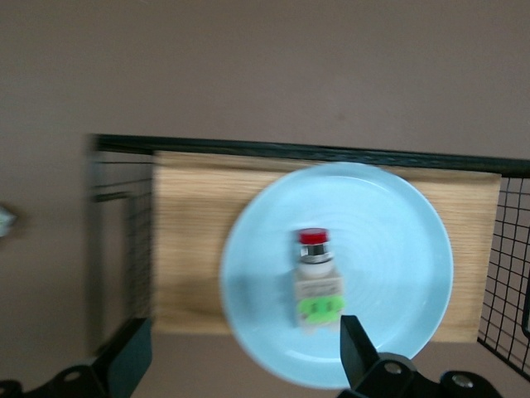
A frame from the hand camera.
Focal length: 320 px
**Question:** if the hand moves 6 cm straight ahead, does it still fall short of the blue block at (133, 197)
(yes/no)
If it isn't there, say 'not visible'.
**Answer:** not visible

**Question:** Check whether the end effector's approach axis comes within 5 cm of the pale blue plate at (389, 241). (yes/no)
If it isn't there, say 'not visible'.
**Answer:** no

